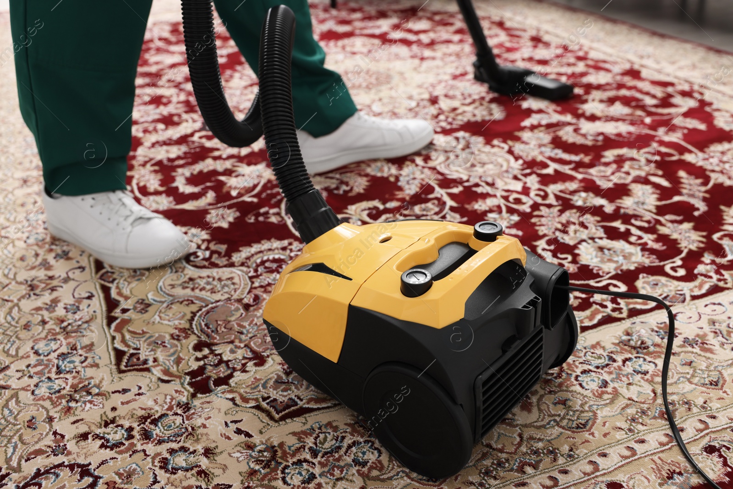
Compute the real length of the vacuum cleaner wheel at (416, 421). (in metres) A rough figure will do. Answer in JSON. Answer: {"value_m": 0.14}
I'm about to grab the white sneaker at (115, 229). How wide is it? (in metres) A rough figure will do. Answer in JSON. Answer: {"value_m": 0.11}
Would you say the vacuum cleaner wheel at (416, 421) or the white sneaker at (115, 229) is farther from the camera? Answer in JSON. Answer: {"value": "white sneaker"}
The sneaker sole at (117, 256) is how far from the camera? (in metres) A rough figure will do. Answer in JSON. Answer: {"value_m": 1.24}
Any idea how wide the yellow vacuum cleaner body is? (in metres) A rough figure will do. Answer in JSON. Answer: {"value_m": 0.26}
